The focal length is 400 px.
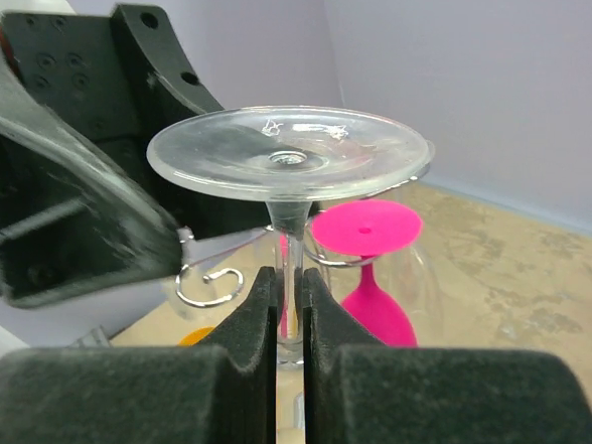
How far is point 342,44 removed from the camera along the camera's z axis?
0.889 m

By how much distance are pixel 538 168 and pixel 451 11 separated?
0.306 meters

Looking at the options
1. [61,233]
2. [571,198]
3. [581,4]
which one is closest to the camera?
[61,233]

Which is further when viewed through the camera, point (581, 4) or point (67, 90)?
point (581, 4)

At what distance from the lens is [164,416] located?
0.110 ft

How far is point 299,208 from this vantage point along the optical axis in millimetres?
111

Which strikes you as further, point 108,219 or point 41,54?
point 41,54

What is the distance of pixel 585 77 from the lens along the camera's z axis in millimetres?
563

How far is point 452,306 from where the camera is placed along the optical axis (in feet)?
1.996

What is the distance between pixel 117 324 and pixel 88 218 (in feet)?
2.624

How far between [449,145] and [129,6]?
2.498 feet

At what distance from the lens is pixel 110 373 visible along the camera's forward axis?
33 mm

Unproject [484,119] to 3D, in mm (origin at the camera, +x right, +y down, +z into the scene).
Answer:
(342, -186, 718)

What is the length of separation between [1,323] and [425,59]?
91.0 centimetres

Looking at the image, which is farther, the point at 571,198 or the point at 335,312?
the point at 571,198

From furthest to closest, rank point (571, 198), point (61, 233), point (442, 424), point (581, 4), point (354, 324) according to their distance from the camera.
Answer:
point (571, 198) > point (581, 4) > point (61, 233) > point (354, 324) > point (442, 424)

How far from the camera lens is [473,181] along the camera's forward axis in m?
0.812

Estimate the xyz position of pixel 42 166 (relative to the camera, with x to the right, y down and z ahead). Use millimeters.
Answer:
(-73, -16, 112)

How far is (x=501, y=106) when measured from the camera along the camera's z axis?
26.77 inches

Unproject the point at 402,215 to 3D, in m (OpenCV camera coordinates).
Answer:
(0.074, -0.004, 0.277)

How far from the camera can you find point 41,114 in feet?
0.367

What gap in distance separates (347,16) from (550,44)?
0.405 metres
